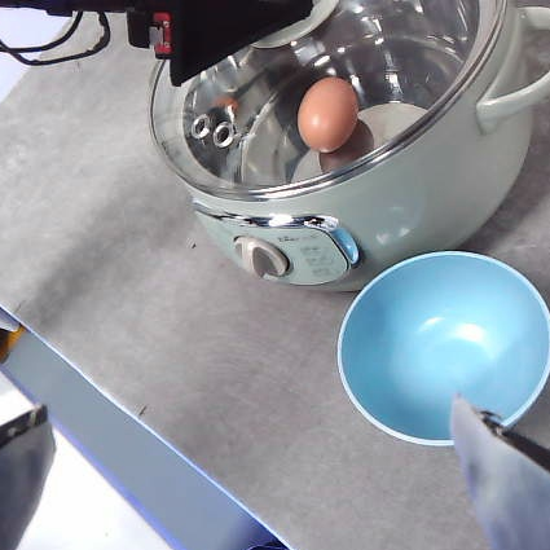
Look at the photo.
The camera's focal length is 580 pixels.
If the wrist camera were aimed at the brown egg at [328, 115], which way should it pan to aim at the lid, right or left?
Left
Suppose the lid and the brown egg at [328, 115] switched positions. On which side of the lid would the brown egg at [328, 115] then be, left or right?
Left
